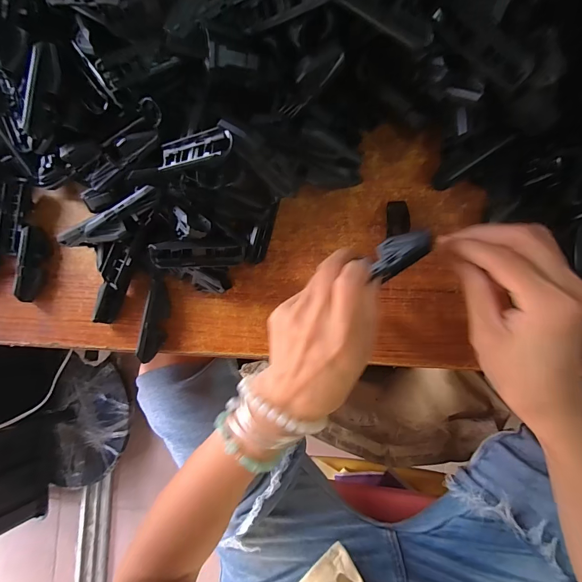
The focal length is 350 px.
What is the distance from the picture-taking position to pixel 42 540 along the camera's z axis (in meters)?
0.947

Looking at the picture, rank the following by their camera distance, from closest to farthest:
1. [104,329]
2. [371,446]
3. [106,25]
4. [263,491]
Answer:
[106,25]
[104,329]
[263,491]
[371,446]

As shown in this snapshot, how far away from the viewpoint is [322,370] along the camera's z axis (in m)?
0.216

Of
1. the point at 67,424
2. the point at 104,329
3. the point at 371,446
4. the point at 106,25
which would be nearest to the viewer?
the point at 106,25

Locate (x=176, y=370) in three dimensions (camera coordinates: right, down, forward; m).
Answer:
(-0.130, 0.090, 0.397)

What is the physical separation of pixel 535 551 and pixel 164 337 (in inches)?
16.38

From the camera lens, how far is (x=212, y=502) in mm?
266

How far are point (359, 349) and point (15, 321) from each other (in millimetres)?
344

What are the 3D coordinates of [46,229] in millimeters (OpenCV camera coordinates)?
(-246, -62, 352)

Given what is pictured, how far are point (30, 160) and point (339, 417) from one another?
52.4 centimetres

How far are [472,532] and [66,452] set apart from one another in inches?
37.81

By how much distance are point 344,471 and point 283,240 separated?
1.366ft

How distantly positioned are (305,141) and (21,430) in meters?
0.986

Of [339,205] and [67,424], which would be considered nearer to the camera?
[339,205]

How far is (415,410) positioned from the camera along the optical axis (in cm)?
60.7

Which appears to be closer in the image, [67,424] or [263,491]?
[263,491]

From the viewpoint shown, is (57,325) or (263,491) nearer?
(57,325)

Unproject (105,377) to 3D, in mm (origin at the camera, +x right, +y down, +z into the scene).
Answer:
(-482, 225, 910)

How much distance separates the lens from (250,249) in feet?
0.992

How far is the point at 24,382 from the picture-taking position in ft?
2.647

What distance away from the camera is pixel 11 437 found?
80.9 centimetres

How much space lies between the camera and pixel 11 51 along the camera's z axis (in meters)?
0.280

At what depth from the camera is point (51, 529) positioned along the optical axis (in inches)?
37.29
